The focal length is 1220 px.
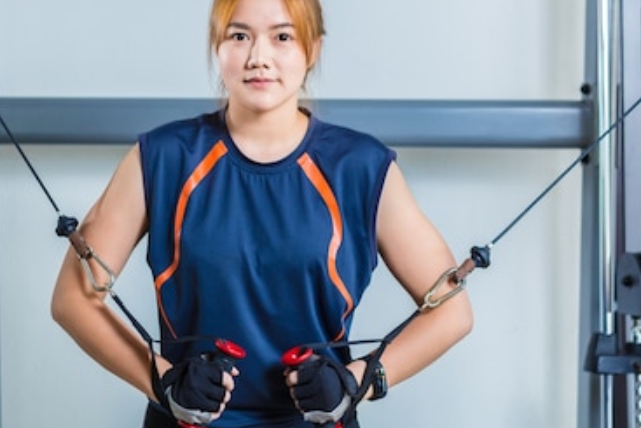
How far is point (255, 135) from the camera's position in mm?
1764

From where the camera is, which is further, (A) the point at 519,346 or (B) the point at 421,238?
(A) the point at 519,346

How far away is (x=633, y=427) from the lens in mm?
2727

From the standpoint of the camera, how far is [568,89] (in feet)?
8.81

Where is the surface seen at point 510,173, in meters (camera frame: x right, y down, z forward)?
(0.42, -0.09, 2.70)

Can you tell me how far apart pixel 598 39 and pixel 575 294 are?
0.58 metres

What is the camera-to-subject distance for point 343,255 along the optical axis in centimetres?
174

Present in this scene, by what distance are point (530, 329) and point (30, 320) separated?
1.12 meters

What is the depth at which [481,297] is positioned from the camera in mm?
2712

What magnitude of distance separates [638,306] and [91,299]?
3.57 feet

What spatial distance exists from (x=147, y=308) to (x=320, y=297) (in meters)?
1.01

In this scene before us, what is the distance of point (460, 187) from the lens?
2.70 metres

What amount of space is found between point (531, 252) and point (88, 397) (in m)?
1.04

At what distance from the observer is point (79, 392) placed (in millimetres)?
2729

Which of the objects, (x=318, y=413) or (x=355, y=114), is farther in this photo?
(x=355, y=114)

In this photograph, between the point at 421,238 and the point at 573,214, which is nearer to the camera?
the point at 421,238

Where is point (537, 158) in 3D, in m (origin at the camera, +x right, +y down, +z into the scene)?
(0.47, -0.12, 2.70)

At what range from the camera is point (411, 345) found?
1.81 metres

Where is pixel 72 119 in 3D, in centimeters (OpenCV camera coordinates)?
(-51, -20, 252)

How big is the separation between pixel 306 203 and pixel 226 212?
11cm

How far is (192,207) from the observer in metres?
1.72
